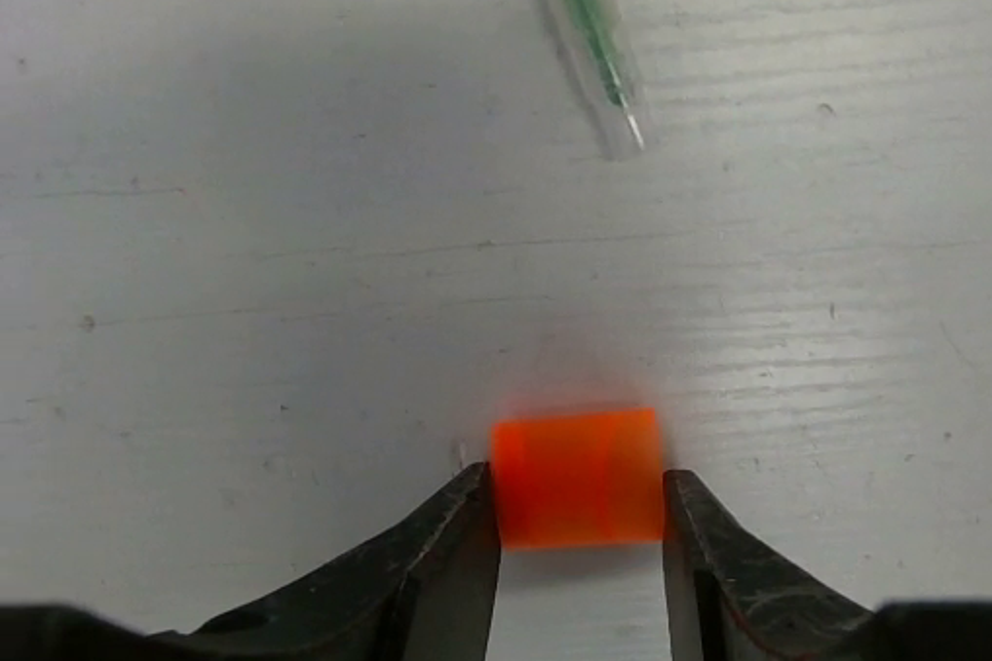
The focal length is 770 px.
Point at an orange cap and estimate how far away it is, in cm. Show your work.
Position in the image: (577, 478)
Endpoints: (494, 485), (661, 474)
Apparent size = sqrt((661 - 494)^2 + (485 - 474)^2) = 167 px
Physical size ≈ 3.0 cm
Depth = focal length * physical size / apparent size = 770 * 3.0 / 167 = 13.8 cm
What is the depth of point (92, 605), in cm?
15.3
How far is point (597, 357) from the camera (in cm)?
14.3
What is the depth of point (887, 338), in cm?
14.6
